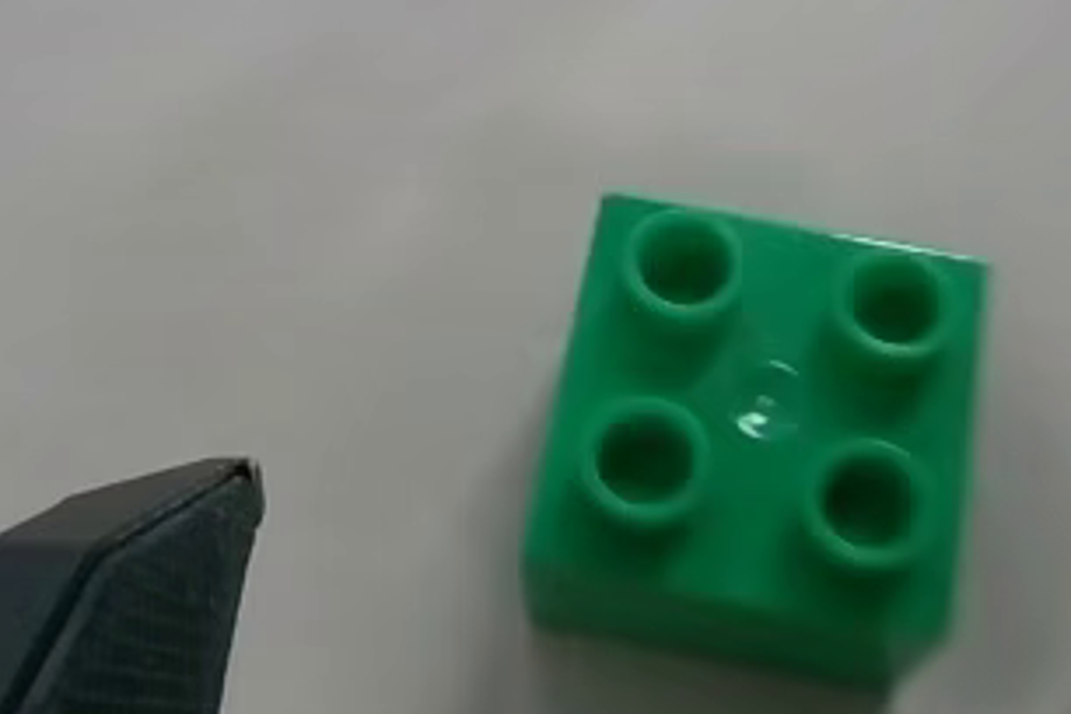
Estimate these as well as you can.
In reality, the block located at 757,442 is 3.2 cm wide.
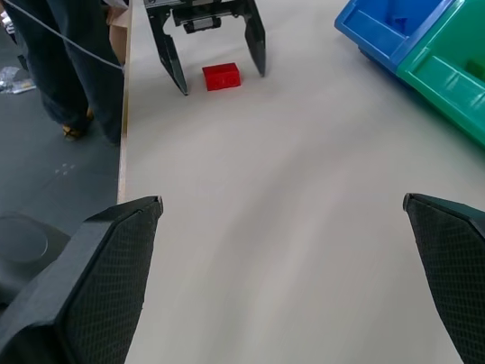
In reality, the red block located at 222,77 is 2.1 cm wide.
